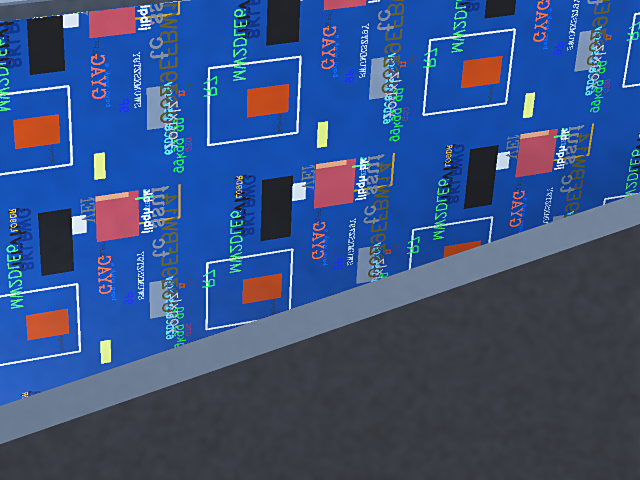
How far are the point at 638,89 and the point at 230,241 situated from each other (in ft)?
0.796

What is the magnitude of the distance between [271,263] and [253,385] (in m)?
0.258

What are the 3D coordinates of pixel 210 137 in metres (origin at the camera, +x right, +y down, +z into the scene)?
(-0.056, -0.052, 0.892)

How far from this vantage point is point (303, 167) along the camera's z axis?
922mm

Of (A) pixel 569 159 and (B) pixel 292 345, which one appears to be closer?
(B) pixel 292 345

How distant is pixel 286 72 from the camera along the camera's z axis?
2.904ft

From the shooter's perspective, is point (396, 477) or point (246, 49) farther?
point (246, 49)

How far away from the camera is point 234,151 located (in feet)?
2.958

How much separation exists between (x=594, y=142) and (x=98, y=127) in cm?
28.7

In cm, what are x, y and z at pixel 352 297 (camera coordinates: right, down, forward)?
(1.3, 2.4, 72.3)

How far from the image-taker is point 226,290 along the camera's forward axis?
37.44 inches

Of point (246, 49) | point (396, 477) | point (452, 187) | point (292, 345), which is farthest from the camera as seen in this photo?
point (452, 187)

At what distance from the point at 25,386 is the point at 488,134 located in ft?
0.937

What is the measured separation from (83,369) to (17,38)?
0.207m

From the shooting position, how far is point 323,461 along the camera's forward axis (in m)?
0.744

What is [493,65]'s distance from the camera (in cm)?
92.6

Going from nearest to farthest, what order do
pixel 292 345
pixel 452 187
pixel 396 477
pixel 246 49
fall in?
pixel 292 345
pixel 396 477
pixel 246 49
pixel 452 187

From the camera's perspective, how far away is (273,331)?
70.2 centimetres

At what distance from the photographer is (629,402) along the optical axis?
84.7 cm

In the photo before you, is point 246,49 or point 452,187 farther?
point 452,187

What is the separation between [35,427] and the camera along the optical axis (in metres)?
0.648

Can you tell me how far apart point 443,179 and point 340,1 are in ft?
0.441

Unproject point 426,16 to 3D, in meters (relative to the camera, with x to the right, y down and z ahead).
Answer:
(0.055, -0.115, 0.894)
